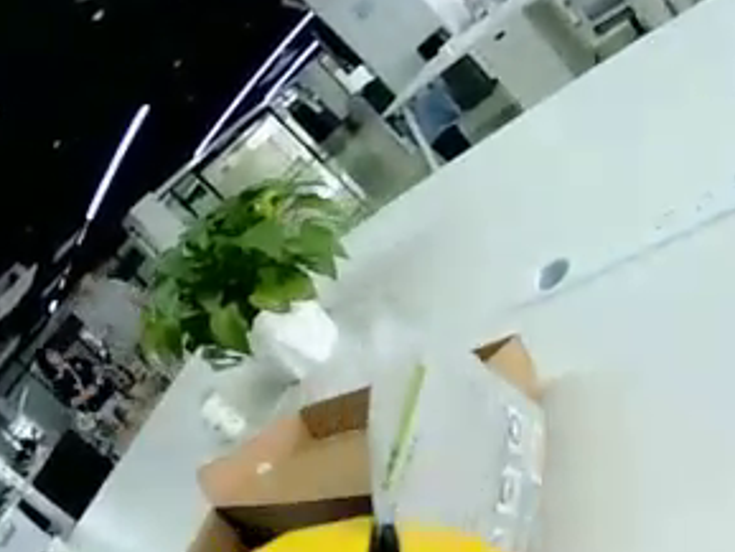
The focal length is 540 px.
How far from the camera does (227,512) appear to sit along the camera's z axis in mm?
466

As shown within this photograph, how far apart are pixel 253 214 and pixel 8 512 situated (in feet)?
6.446

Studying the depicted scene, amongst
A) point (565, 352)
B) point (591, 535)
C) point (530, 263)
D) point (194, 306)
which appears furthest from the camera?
point (194, 306)

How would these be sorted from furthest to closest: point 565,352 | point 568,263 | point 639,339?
point 568,263, point 565,352, point 639,339

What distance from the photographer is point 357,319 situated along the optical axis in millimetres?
873

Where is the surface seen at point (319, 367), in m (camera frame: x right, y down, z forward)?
(-0.076, 0.144, 0.833)

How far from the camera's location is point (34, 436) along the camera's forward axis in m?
5.308

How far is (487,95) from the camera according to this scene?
4.611 m

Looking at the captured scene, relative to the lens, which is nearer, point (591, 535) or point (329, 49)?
point (591, 535)

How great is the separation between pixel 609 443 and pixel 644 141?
40.4 cm

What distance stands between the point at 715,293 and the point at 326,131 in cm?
650.3

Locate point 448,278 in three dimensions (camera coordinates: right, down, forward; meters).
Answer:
(0.110, 0.004, 0.718)

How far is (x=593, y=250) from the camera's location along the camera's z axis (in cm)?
49.1

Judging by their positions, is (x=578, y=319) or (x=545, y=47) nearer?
(x=578, y=319)

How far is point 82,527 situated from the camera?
52.15 inches

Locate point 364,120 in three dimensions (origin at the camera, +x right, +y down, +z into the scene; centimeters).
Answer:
(-3.4, -182.0, 612.7)

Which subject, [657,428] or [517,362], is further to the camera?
[517,362]

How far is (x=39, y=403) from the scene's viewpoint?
550.6 centimetres

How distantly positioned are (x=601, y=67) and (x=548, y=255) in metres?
0.540

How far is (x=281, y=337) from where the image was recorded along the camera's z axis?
0.802 metres

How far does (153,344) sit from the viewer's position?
2.544ft

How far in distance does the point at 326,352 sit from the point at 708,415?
25.18 inches

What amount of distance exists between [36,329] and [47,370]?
1.751 ft
